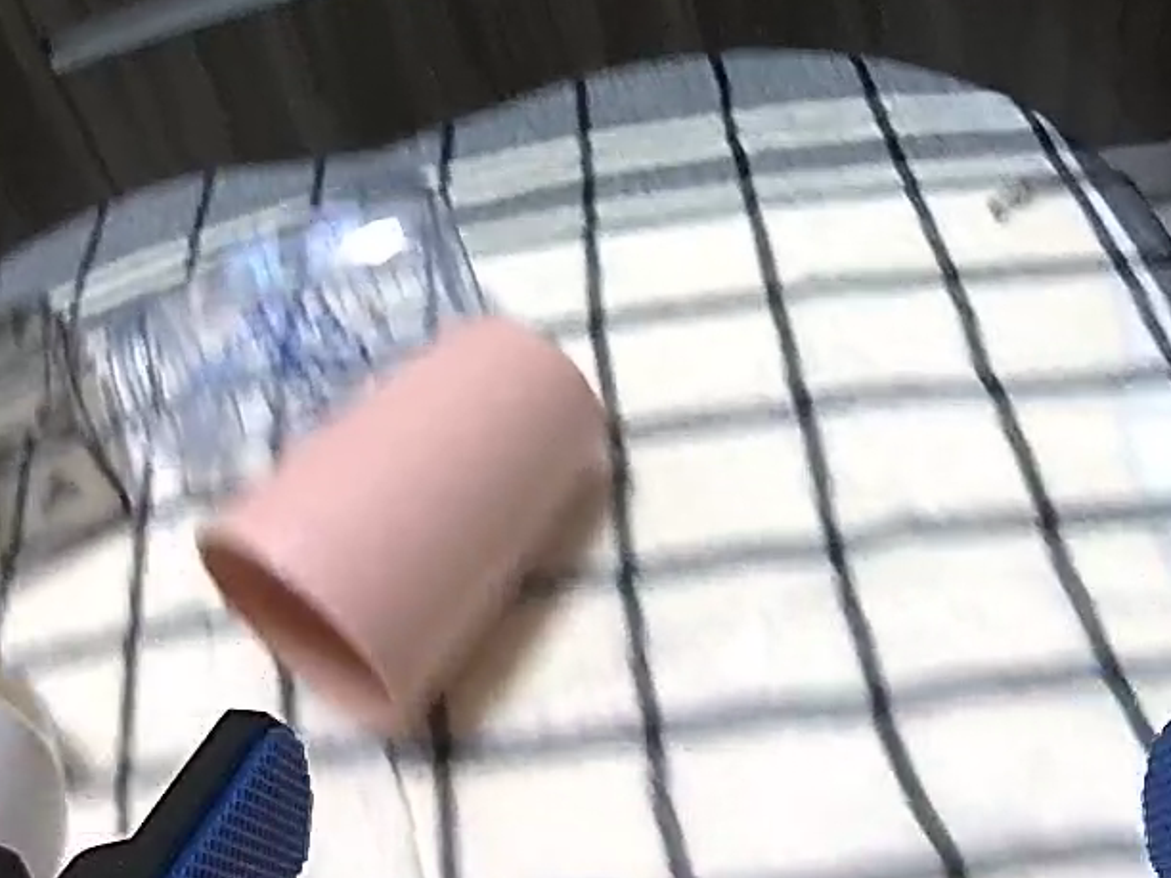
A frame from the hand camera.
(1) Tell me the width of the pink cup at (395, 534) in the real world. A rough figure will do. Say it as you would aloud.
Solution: seven centimetres
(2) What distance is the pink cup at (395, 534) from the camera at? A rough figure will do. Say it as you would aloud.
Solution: twenty-eight centimetres
